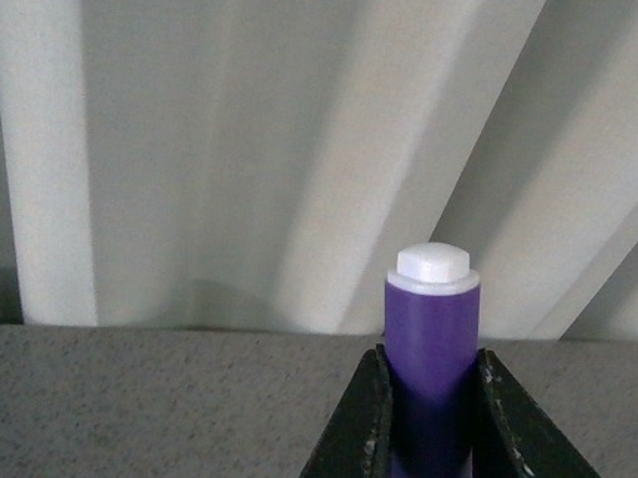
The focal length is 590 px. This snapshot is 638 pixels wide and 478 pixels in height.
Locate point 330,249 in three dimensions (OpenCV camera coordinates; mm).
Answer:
(8, 6, 364)

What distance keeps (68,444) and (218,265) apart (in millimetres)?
143

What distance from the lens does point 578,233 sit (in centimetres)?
37.7

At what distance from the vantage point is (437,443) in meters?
0.089

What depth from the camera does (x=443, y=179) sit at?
1.086 ft

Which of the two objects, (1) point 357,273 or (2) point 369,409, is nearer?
(2) point 369,409

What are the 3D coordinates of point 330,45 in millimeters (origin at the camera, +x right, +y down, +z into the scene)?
(6, -99, 305)

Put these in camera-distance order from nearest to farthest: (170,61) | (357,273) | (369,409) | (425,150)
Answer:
(369,409) → (170,61) → (425,150) → (357,273)

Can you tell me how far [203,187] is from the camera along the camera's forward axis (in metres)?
0.354

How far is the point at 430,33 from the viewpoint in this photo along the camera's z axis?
0.862 feet

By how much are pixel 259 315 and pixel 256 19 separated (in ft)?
0.701

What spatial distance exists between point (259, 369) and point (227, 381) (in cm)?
2.2

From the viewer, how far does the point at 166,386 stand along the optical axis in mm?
348

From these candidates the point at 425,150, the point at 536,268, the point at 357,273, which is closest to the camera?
the point at 425,150

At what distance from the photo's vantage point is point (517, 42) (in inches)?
11.02

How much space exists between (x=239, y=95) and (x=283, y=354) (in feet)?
0.543

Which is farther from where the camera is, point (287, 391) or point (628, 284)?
point (628, 284)

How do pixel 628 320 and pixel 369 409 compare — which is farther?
pixel 628 320

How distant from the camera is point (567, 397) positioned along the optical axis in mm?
420

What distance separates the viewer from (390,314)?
0.300ft

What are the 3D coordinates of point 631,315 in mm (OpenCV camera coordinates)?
(269, 66, 484)

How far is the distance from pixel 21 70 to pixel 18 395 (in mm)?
172

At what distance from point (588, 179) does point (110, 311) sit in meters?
0.303
